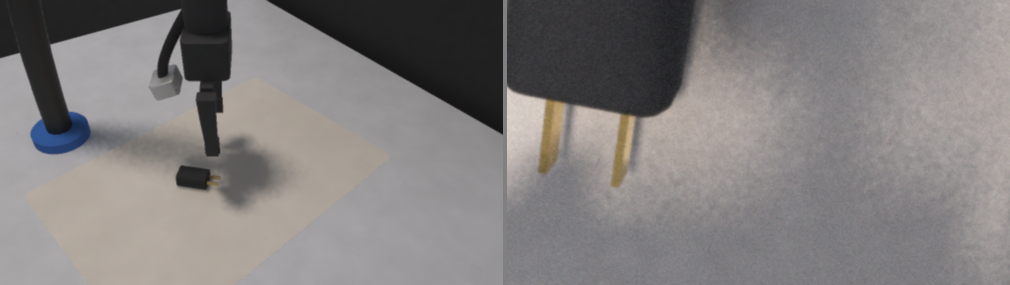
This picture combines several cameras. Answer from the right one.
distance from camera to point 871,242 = 0.160 meters.
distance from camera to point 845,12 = 0.143 meters.
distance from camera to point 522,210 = 0.162 meters.
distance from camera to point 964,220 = 0.157 meters.
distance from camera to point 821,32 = 0.144 meters.
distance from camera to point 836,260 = 0.162 meters.
